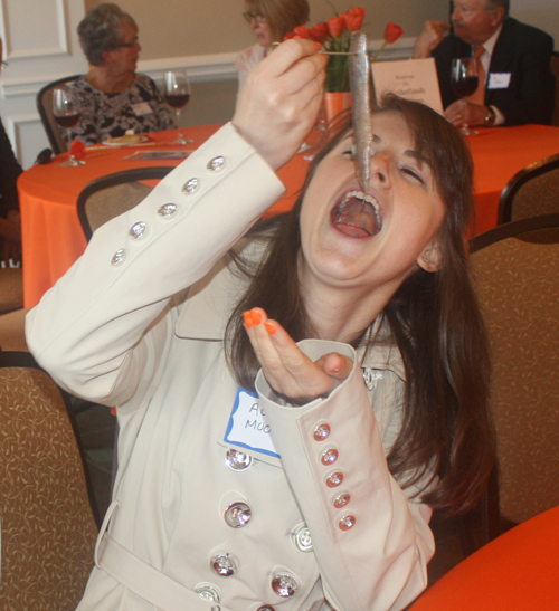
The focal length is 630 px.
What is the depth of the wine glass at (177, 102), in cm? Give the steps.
Edges: (175, 69), (180, 144)
True size ≈ 36.2 cm
Apparent size = sqrt((180 - 175)^2 + (144 - 69)^2) = 75 px
Distance = focal length * true size / apparent size = 630 * 36.2 / 75 = 304.1 cm
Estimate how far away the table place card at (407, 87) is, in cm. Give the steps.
Edges: (373, 85), (439, 85)
True size ≈ 26.8 cm
Apparent size = 439 - 373 = 66 px
Distance = focal length * true size / apparent size = 630 * 26.8 / 66 = 255.8 cm
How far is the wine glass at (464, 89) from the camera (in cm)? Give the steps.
Edges: (465, 57), (465, 134)
True size ≈ 34.8 cm
Apparent size = 134 - 57 = 77 px
Distance = focal length * true size / apparent size = 630 * 34.8 / 77 = 284.7 cm
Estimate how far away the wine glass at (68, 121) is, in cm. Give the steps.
Edges: (62, 87), (75, 166)
True size ≈ 35.8 cm
Apparent size = sqrt((75 - 62)^2 + (166 - 87)^2) = 80 px
Distance = focal length * true size / apparent size = 630 * 35.8 / 80 = 281.9 cm
